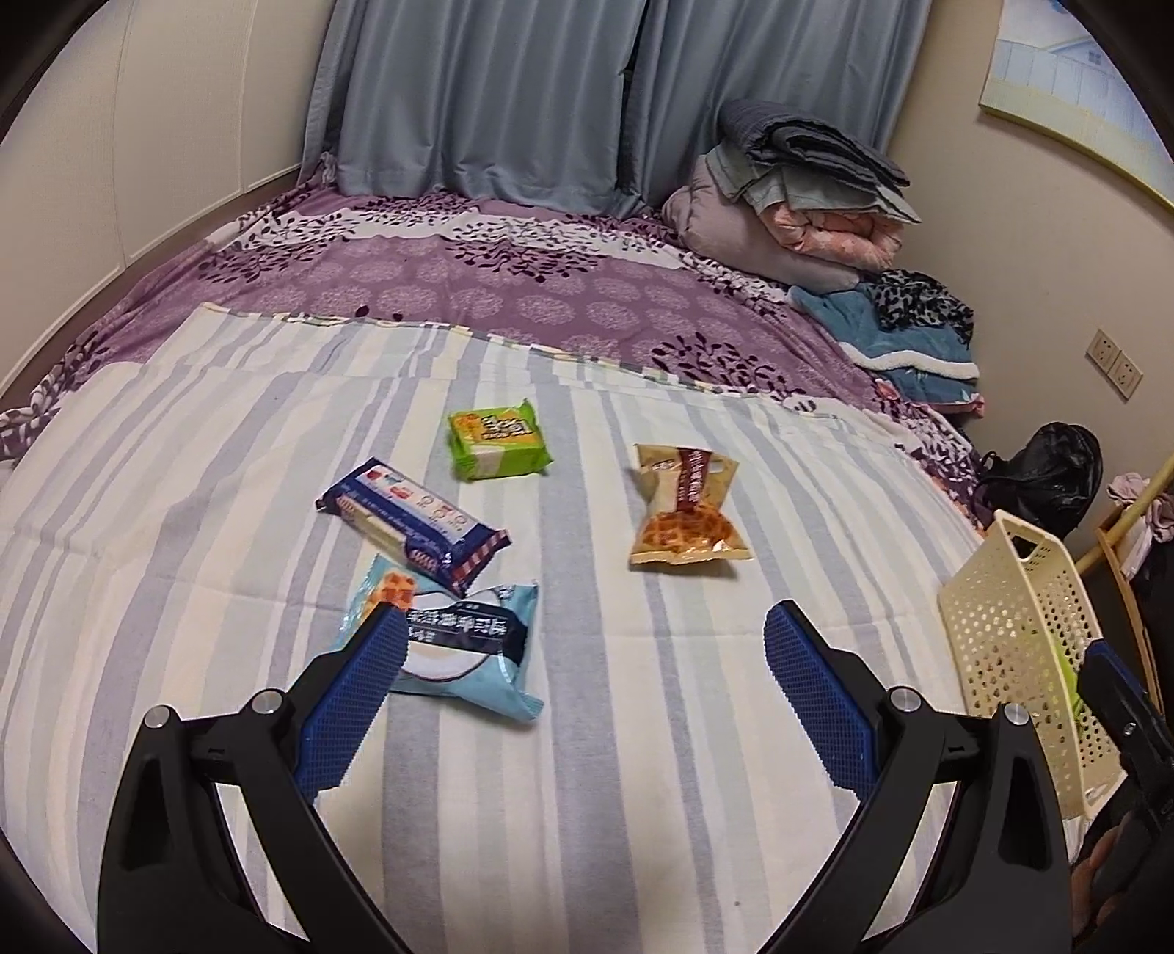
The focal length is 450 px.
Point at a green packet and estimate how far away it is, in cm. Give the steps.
Position in the image: (500, 441)
Endpoints: (450, 450), (542, 435)
Size in pixels = √((542 − 450)² + (450 − 435)²) = 93 px
Physical size ≈ 7.0 cm
Depth = focal length × physical size / size in pixels = 450 × 7.0 / 93 = 33.9 cm
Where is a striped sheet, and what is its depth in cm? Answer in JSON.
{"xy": [646, 793], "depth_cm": 18.8}
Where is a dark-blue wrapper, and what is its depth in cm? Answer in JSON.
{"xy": [412, 525], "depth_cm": 25.4}
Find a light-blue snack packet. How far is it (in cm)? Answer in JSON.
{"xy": [470, 643], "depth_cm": 20.0}
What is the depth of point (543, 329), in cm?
65.4
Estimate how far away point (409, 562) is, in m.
0.258
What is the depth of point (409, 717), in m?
0.193
